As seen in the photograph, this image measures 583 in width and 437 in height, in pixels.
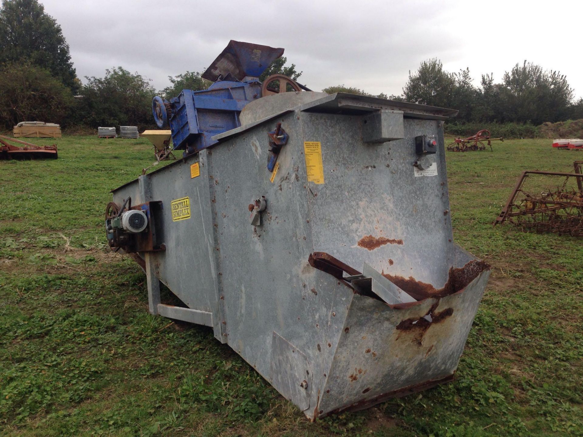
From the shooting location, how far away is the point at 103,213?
354 inches

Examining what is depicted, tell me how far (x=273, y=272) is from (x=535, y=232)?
6601mm

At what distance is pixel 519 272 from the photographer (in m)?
5.59

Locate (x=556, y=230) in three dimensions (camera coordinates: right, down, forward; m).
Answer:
(4.56, 0.21, 7.45)

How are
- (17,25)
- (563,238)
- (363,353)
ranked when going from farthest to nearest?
1. (17,25)
2. (563,238)
3. (363,353)

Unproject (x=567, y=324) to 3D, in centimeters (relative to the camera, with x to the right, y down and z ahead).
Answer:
(257, 99, 404)

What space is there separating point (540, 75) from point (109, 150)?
4059 cm

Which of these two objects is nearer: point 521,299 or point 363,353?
point 363,353

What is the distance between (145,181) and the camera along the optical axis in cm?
439

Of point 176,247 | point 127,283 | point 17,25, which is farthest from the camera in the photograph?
point 17,25

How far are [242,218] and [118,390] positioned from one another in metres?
1.48

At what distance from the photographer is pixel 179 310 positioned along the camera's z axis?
3.88 m

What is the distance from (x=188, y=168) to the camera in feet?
11.8

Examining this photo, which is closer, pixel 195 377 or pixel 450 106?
pixel 195 377

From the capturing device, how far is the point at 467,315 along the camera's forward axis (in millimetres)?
2674

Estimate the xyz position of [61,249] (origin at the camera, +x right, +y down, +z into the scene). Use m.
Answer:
(-3.43, 0.46, 6.45)

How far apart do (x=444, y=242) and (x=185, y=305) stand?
2683 mm

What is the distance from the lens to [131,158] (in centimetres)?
1683

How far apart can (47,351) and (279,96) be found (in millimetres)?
2771

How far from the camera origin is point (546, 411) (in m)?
2.75

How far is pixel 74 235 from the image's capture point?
23.9 feet

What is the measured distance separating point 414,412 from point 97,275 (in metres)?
4.36

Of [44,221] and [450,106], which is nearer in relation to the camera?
[44,221]
